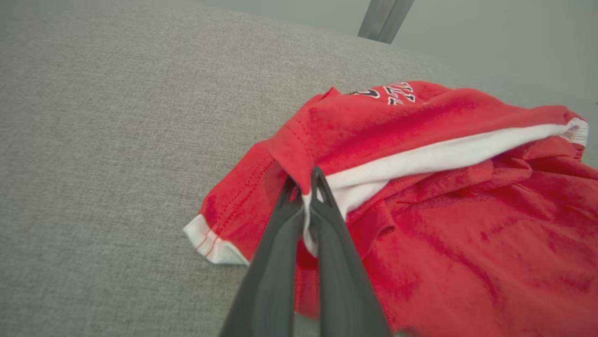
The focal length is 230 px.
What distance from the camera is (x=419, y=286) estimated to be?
0.369 ft

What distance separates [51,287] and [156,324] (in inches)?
2.00

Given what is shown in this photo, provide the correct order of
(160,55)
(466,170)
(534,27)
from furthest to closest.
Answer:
(534,27), (160,55), (466,170)

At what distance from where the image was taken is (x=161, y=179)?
129 millimetres

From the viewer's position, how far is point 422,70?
27.2 cm

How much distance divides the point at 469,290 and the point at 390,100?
0.370 ft

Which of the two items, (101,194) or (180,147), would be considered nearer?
(101,194)

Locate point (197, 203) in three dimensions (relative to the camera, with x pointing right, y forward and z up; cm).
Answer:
(-5.6, 12.6, -2.3)

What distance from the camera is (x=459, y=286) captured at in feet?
0.39

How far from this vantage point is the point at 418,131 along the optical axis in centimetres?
12.3

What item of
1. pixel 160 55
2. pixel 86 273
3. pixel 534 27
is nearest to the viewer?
pixel 86 273

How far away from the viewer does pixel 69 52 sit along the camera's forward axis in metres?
0.17

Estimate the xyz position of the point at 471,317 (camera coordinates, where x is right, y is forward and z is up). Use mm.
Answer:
(89, 113, -80)

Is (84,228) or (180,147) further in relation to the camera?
(180,147)

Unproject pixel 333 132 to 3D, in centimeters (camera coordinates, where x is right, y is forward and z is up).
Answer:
(1.6, 10.7, 1.4)

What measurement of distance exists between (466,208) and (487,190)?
0.077 feet

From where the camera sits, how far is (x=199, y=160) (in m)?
0.14

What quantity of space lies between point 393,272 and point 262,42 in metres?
0.23

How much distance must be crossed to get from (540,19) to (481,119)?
2.388 feet

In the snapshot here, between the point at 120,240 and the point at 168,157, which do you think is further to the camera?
the point at 168,157

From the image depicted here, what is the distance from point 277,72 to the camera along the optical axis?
0.671 ft

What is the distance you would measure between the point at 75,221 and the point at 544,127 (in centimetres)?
27.9

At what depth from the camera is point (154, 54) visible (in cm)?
18.8
